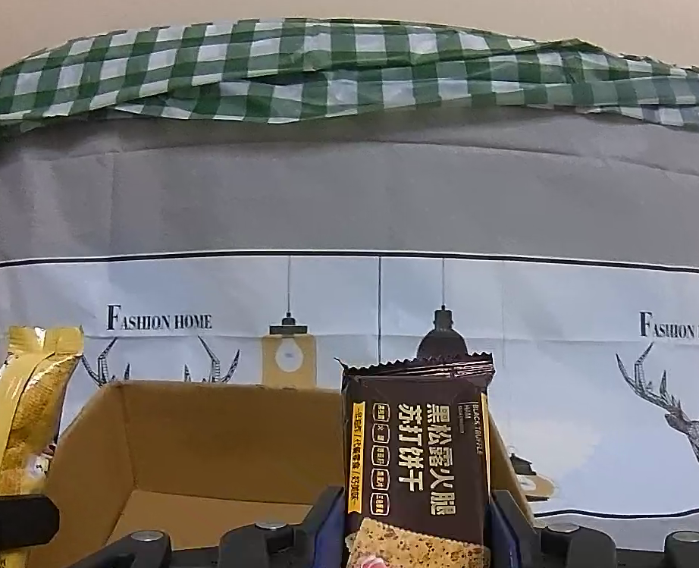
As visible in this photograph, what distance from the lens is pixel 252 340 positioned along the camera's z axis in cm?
61.6

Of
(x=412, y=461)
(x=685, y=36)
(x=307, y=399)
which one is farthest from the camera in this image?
(x=685, y=36)

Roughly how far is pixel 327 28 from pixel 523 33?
0.281m

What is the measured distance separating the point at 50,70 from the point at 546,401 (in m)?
0.718

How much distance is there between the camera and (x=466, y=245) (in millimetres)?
616

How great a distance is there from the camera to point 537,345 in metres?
0.599

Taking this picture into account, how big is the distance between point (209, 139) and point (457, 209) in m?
0.289

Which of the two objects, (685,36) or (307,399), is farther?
(685,36)

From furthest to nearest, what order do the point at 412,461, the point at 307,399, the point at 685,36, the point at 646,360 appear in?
the point at 685,36 → the point at 646,360 → the point at 307,399 → the point at 412,461

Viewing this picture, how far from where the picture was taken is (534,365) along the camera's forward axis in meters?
0.592

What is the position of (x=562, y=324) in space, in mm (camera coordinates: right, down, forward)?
(236, 41, 600)

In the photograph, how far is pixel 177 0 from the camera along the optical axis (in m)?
0.729

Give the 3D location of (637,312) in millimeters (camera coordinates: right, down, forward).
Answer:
(331, 26, 596)

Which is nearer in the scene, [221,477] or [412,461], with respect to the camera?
[412,461]

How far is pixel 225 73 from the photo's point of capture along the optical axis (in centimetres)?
60.0

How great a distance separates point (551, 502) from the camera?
1.525 ft

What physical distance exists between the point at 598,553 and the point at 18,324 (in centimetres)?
69.1

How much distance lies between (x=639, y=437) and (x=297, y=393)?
383mm

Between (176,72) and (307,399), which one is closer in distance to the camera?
(307,399)

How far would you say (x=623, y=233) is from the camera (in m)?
0.610

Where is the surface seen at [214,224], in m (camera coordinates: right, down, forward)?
(-0.152, -0.069, 0.622)

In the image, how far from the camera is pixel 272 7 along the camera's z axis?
729mm

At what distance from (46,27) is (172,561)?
921mm
